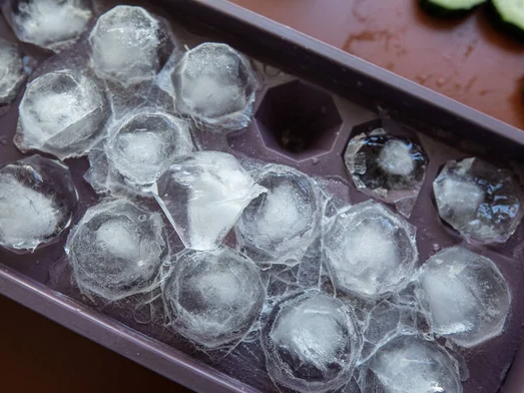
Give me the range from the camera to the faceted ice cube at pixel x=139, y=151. Close to 206 millimeters.
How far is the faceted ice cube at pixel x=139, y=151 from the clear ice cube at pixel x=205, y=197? approx 21 millimeters
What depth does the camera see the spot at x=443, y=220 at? About 215 millimeters from the camera.
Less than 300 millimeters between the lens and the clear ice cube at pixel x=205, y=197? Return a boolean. true
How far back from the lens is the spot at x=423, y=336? Roughly 205 millimeters.
